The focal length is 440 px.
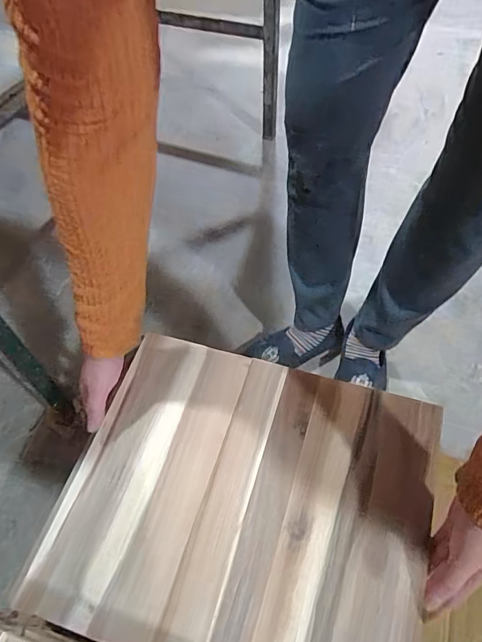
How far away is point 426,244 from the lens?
23.40 inches

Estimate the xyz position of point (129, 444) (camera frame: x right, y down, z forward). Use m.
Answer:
(-0.134, 0.150, 0.515)

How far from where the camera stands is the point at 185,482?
1.600 feet

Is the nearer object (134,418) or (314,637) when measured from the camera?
(314,637)

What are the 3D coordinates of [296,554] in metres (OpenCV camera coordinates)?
(0.059, 0.248, 0.440)

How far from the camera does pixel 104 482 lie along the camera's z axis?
48.7cm

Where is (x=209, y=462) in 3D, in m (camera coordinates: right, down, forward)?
(-0.037, 0.168, 0.501)

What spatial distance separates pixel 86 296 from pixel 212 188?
0.74 m

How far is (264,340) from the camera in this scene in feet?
2.77

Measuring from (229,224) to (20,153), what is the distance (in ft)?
2.23

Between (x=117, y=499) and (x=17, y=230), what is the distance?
1050mm

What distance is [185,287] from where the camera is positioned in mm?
991

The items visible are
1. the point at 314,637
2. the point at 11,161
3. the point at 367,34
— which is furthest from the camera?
the point at 11,161

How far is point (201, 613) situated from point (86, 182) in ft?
1.35

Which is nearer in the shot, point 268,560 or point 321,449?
point 268,560

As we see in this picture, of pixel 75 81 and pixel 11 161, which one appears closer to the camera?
pixel 75 81

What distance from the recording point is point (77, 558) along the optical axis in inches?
17.39

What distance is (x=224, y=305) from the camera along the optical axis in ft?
3.11

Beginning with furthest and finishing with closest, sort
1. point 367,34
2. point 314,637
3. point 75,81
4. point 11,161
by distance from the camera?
point 11,161, point 367,34, point 314,637, point 75,81

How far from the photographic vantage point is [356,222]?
676 millimetres

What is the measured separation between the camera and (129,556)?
443mm

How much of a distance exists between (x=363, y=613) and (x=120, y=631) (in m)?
0.24

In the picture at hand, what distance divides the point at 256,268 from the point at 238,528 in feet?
2.22
